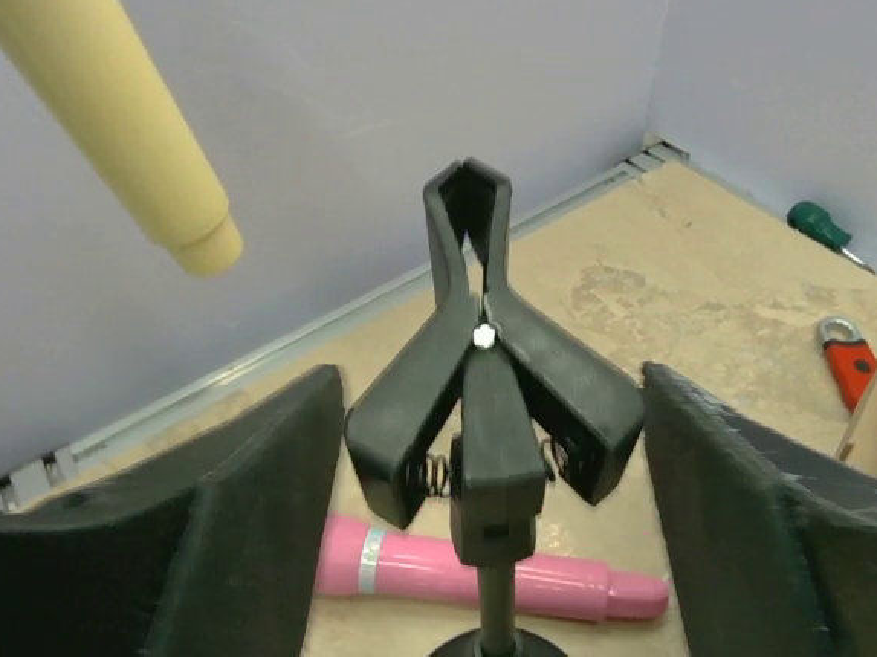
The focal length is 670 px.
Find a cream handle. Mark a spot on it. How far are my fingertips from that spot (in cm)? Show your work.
Where the fingertips would meet: pixel (488, 417), depth ≈ 14.8 cm
Cream handle: pixel (97, 90), depth ≈ 18.1 cm
Forward = object depth − fingertip depth = 18.1 − 14.8 = 3.3 cm
Right of the fingertips ≈ -10.8 cm
Down from the fingertips ≈ -8.4 cm
Straight-line distance = √(forward² + right² + down²) = √(3.3² + (-10.8)² + (-8.4)²) = 14.1 cm
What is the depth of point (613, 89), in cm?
69.5
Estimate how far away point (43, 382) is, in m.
0.48
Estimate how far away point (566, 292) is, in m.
0.57
